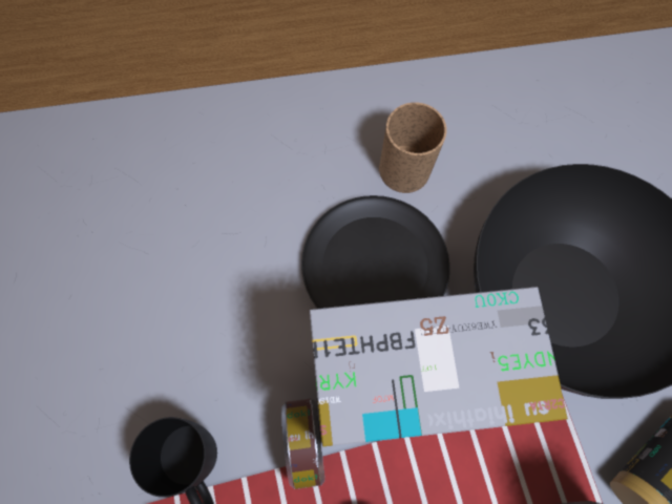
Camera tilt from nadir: 19 degrees
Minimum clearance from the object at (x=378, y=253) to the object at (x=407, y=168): 0.016 meters
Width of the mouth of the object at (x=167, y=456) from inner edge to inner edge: 0.068 meters
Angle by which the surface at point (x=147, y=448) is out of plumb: 3 degrees
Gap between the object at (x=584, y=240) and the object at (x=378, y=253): 0.041 meters
